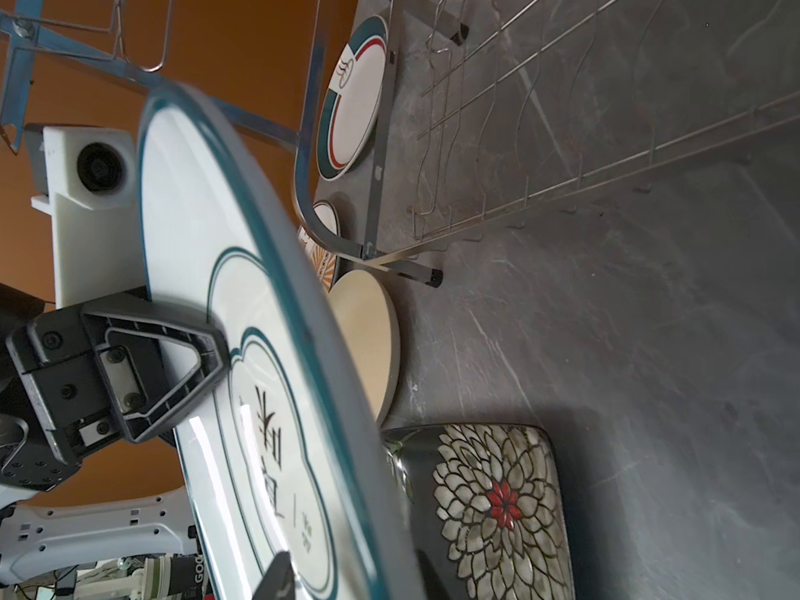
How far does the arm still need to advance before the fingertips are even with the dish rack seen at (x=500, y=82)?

About 33.6 centimeters

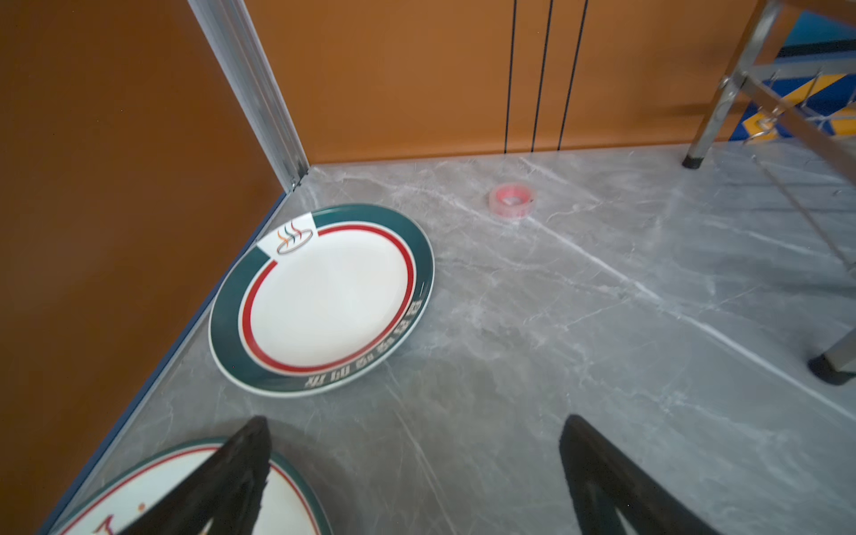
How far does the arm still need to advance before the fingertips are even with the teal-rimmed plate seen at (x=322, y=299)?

About 17.5 centimeters

